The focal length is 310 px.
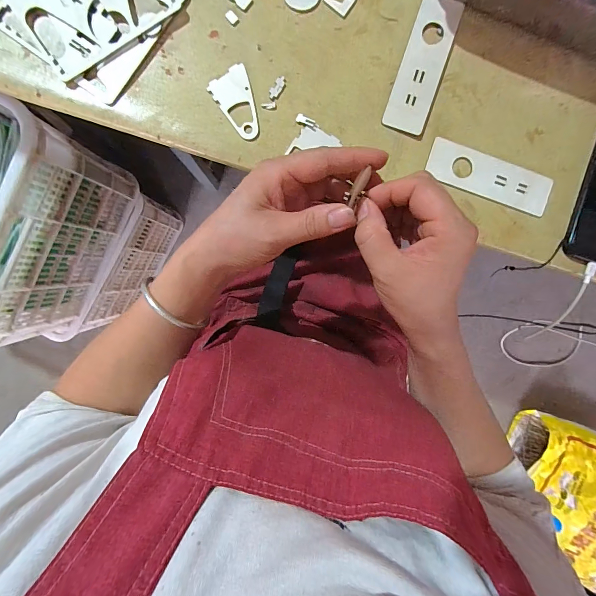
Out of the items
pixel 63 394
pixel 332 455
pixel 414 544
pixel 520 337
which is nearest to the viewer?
pixel 414 544

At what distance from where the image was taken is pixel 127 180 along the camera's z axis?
69.1cm

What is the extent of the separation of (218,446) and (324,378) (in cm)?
10.9

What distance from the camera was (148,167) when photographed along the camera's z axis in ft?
3.339

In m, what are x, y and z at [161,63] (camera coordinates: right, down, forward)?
(-0.143, -0.247, 0.328)

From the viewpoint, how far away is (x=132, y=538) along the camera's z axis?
0.149 m

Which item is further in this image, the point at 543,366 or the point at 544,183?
the point at 543,366

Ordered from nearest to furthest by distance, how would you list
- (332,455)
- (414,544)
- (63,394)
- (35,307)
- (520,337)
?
(414,544), (332,455), (63,394), (35,307), (520,337)

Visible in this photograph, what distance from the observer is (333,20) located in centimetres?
33.7

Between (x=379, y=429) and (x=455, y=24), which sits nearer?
(x=379, y=429)

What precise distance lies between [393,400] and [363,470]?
0.258 ft

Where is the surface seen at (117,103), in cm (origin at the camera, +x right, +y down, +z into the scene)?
(-18.7, -20.3, 32.5)

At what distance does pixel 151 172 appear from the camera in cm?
103.1

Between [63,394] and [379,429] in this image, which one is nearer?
[379,429]

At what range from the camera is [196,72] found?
33.0cm

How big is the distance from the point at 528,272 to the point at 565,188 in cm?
91.2

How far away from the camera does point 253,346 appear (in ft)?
0.920

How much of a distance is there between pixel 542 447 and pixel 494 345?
39.3 centimetres

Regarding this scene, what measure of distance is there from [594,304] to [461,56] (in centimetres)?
127.3

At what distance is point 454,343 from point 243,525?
7.80 inches

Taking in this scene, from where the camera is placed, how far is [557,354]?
1.165m

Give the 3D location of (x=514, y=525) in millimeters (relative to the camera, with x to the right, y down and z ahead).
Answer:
(176, 185, 255)

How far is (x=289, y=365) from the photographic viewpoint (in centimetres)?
27.7
